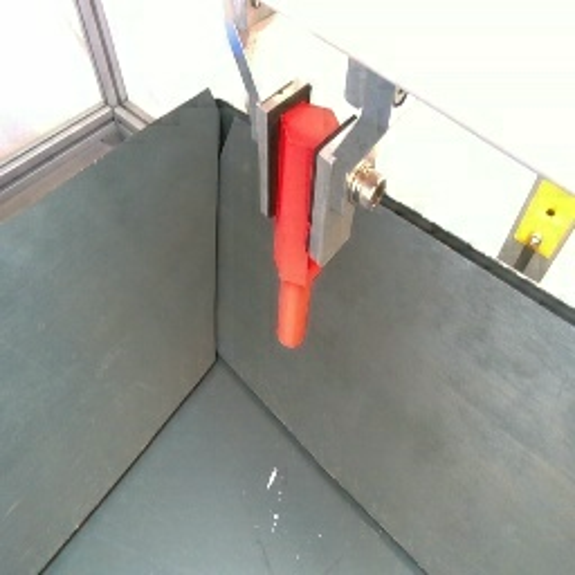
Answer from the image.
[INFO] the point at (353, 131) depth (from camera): 11.3cm
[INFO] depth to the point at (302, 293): 17.0cm
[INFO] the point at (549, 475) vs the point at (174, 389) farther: the point at (174, 389)
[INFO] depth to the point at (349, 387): 34.4cm
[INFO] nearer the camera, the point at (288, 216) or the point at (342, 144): the point at (342, 144)
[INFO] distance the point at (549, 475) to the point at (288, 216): 27.4cm
